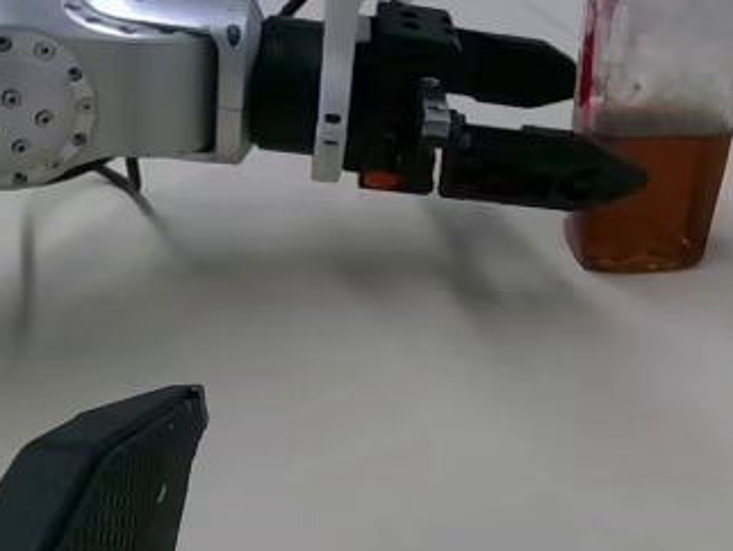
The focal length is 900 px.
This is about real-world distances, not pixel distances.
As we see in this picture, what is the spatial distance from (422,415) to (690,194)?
148 millimetres

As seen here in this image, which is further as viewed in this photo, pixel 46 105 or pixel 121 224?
pixel 121 224

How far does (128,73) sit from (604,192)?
17.5cm

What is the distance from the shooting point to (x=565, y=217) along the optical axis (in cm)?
41.5

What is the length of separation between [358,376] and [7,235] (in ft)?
0.63

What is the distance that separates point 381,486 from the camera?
284mm

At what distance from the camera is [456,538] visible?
0.26 metres

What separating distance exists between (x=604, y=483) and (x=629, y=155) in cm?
13.6

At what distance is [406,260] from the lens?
15.56 inches

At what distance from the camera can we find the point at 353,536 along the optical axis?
266 mm

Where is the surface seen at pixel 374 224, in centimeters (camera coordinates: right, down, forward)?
(0.4, -2.3, 42.0)

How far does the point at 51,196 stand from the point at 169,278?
10.0 centimetres

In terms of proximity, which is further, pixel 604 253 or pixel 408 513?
pixel 604 253

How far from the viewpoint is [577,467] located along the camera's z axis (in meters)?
0.29

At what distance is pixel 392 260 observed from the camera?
39.5cm

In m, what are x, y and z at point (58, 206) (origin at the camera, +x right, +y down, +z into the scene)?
(-0.146, -0.033, 0.439)

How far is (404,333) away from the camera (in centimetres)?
35.2

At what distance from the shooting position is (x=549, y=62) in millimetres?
366

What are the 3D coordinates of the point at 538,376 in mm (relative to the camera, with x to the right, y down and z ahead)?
(63, 37, 326)

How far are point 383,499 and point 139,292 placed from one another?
0.16 metres
